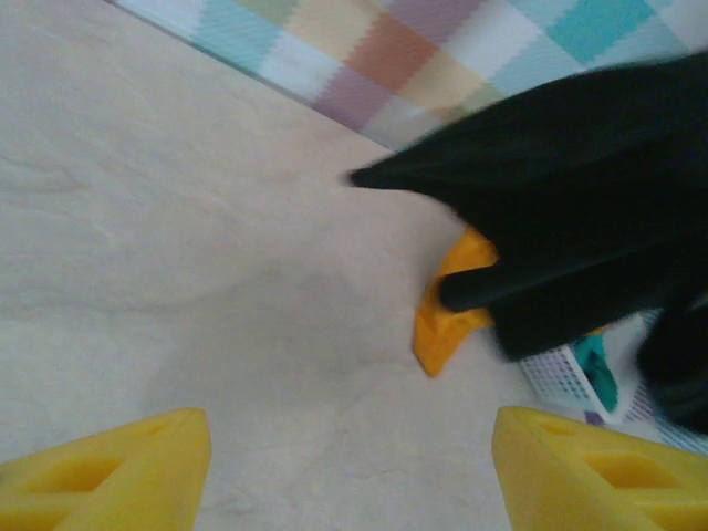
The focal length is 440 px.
Estimate the distance from the camera to point (652, 423). Answer in centimeters.
Answer:
70.5
Determine whether point (573, 466) is positioned farther from the camera than point (186, 273).
Answer:
No
Does point (149, 344) sit beyond the 68 centimetres mark from the camera?
Answer:
No
I need to know: is point (402, 232) nearer the camera than point (74, 308) is?
Answer:
No
Compute the depth of point (230, 210) in camera coordinates. Answer in centimeters.
Answer:
48.0
